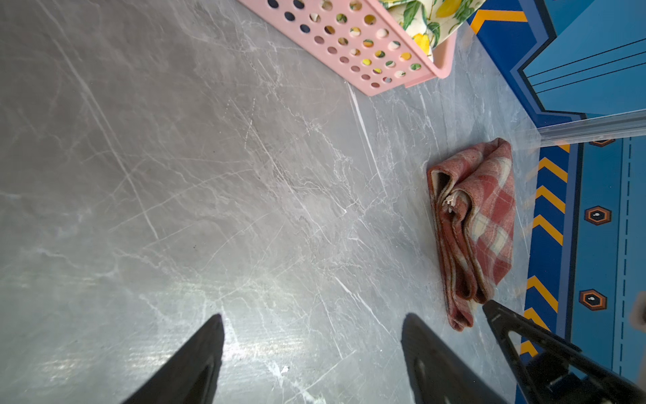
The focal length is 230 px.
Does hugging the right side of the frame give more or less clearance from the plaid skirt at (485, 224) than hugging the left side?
less
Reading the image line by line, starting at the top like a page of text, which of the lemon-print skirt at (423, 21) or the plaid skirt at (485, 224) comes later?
the plaid skirt
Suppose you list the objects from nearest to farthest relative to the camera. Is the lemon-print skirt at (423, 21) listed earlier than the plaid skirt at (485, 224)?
yes
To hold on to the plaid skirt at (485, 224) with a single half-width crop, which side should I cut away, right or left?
left
